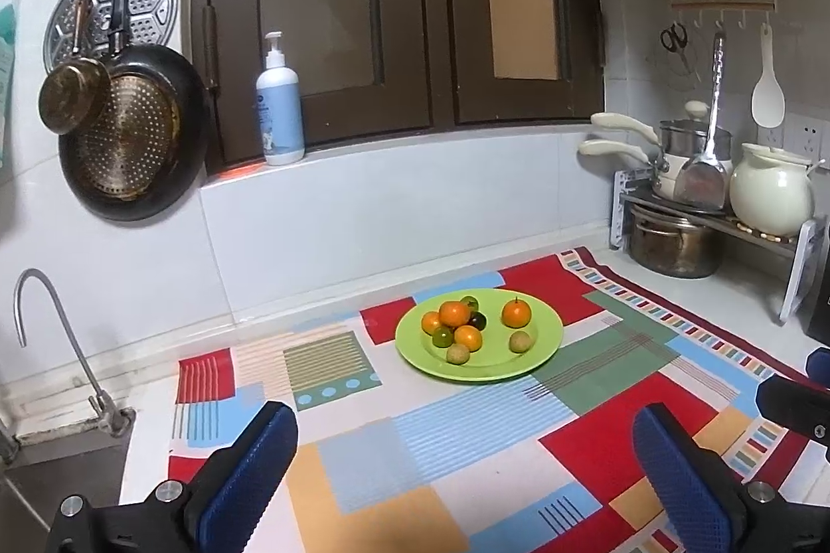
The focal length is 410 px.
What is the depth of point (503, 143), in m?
0.635
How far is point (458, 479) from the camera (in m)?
0.343
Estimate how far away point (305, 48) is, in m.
0.506
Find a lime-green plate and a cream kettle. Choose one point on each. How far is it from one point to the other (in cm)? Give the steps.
Lime-green plate: at (489, 364), depth ≈ 49.3 cm
Cream kettle: at (769, 193), depth ≈ 47.3 cm
Difference in the image plane ≈ 48.7 cm
Depth difference = 49.3 − 47.3 = 2.0 cm
Straight-line distance = √(difference in the image plane² + depth difference²) = √(48.7² + 2.0²) = 48.7 cm
